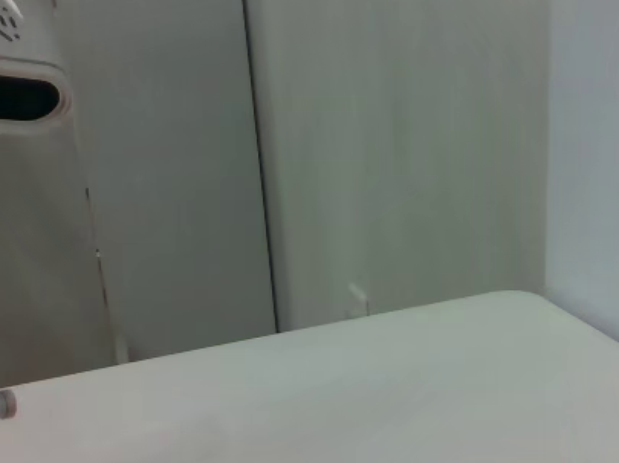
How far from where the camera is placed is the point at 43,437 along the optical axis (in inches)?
22.82

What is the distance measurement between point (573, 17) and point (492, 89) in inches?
16.95

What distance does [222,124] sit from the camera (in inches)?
84.57

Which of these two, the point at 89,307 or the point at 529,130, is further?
the point at 89,307

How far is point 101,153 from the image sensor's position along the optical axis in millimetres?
2089

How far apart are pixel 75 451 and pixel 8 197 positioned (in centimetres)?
159.2

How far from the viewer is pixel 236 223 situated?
7.285 feet

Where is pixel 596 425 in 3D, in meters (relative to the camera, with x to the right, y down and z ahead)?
(0.174, 0.118, 0.550)

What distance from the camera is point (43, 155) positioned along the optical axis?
2053 millimetres

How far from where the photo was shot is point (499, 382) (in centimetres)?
61.0

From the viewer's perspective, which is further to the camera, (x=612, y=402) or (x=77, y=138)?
(x=77, y=138)

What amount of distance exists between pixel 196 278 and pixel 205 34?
569mm

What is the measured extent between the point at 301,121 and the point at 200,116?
389 millimetres

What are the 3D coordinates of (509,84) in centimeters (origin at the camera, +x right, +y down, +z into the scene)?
(23.0, -16.9, 105.6)

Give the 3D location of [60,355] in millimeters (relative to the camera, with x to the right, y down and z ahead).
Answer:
(-572, 287, 2188)

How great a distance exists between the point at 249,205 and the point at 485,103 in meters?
1.166

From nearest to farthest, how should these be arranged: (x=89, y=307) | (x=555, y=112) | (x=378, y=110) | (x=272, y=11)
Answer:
(x=555, y=112) → (x=378, y=110) → (x=272, y=11) → (x=89, y=307)

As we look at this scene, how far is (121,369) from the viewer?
664 millimetres

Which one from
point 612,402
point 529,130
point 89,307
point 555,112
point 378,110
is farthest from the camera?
point 89,307

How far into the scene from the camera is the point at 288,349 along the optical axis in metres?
0.680

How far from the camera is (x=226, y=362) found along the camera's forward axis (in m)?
0.666

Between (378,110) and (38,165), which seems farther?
(38,165)

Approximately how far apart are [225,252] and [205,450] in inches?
66.44
